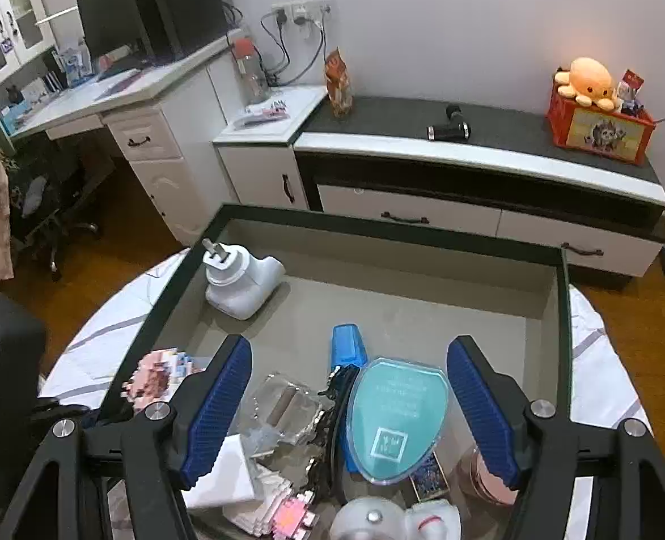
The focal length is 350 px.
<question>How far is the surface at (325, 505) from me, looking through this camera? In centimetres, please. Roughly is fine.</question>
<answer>18 centimetres</answer>
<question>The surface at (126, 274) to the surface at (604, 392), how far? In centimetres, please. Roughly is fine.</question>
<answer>164 centimetres</answer>
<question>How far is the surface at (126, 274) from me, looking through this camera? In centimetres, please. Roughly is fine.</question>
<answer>138 centimetres</answer>
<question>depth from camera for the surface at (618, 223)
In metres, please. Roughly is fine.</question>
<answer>0.76 metres</answer>
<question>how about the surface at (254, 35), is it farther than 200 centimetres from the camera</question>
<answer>no</answer>
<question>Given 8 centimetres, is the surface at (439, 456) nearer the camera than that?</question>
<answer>no</answer>
